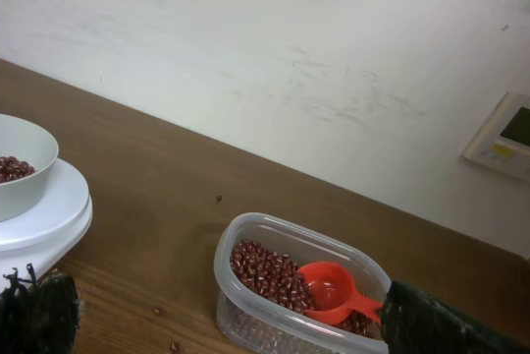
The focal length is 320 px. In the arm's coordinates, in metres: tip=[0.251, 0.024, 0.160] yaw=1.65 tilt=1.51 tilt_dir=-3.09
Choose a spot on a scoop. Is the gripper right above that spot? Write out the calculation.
Scoop: at (339, 299)
Where the gripper would land: below the image
Offset right in the image ≈ 0.137 m
Offset up in the image ≈ 0.132 m
Image right, in the arm's axes = (cos(yaw), sin(yaw)) = (cos(1.65), sin(1.65)) = (-0.079, 0.997)
Image up, in the arm's axes = (-sin(yaw), cos(yaw)) = (-0.997, -0.079)
Move = offset right × image right + offset up × image up = 0.137 × (-0.079, 0.997) + 0.132 × (-0.997, -0.079) = (-0.142, 0.126) m
New position = tip + move = (0.251, 0.024) + (-0.142, 0.126) = (0.109, 0.150) m
Length of the move = √((-0.142)² + 0.126²) = 0.190 m
Lined up (within 0.02 m)? 0.190 ≥ 0.02, so no
